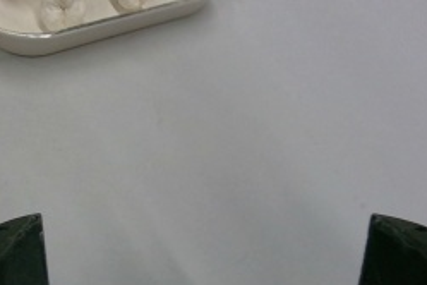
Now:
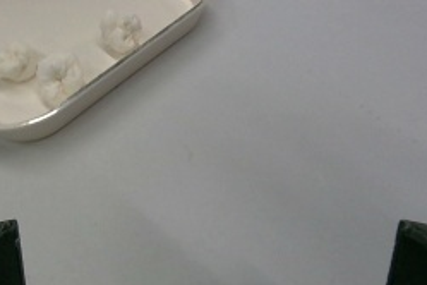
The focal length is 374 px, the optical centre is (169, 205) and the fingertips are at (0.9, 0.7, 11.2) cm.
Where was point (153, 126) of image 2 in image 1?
[134, 84]
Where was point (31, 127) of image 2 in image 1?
[22, 41]
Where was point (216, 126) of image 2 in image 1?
[188, 104]
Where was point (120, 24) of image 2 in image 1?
out of view
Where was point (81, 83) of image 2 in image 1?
[80, 20]
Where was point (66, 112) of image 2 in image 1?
[60, 40]
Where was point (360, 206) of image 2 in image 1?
[282, 205]
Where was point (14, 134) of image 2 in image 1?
[4, 40]
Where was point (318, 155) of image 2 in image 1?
[262, 155]
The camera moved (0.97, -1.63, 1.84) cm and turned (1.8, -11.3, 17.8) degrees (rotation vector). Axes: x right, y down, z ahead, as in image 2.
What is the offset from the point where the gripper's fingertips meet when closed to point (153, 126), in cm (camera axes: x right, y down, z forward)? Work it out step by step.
Match in image 1: (134, 84)
Lens distortion: small
With the camera's turn undone = (134, 84) rotated by (-1.8, 11.3, -17.8) degrees = (174, 103)
Shift in y = 103 - 126 = -23 px
Pixels from centre = 103 - 205 = -102 px
Depth = (focal length · move down - pixels from centre · move ahead) / shift = (374 · (-1.63) - (-102) · 1.84) / (-23) = (-609.62 - (-187.68)) / (-23) = -421.94 / (-23) = 18.3 cm
Right of the camera = (x - centre x) · depth / focal length = (153 - 169) · 18.3 / 374 = -0.8 cm
Down from the camera = (y - centre y) · depth / focal length = (126 - 205) · 18.3 / 374 = -3.9 cm
Offset = (right, down, depth) - fingertips = (-0.8, -3.9, 18.3) - (0.9, 0.7, 11.2) = (-1.7, -4.6, 7.1) cm
If I closed now, would that point be between the fingertips? no
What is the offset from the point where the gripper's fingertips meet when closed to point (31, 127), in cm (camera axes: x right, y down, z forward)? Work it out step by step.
Match in image 1: (22, 41)
Lens distortion: small
With the camera's turn undone = (22, 41) rotated by (-1.8, 11.3, -17.8) degrees = (65, 102)
Shift in x = 65 - 31 = 34 px
Pixels from centre = 65 - 169 = -104 px
Depth = (focal length · move right - pixels from centre · move ahead) / shift = (374 · 0.97 - (-104) · 1.84) / 34 = (362.78 - (-191.36)) / 34 = 554.14 / 34 = 16.3 cm
Right of the camera = (x - centre x) · depth / focal length = (31 - 169) · 16.3 / 374 = -6.0 cm
Down from the camera = (y - centre y) · depth / focal length = (127 - 205) · 16.3 / 374 = -3.4 cm
Offset = (right, down, depth) - fingertips = (-6.0, -3.4, 16.3) - (0.9, 0.7, 11.2) = (-6.9, -4.1, 5.1) cm
If I closed now, would that point be between the fingertips? no
